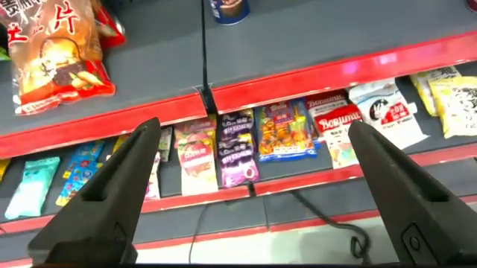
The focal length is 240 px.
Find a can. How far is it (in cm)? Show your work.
Position in the image: (227, 13)
Edges: (212, 12), (249, 12)
Apparent span = 249 − 212 = 37 px
True span ≈ 6.1 cm
Depth = focal length × true span / apparent span = 240 × 6.1 / 37 = 39.6 cm
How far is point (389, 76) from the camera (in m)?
0.332
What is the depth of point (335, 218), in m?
0.972
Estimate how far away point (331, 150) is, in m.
0.669
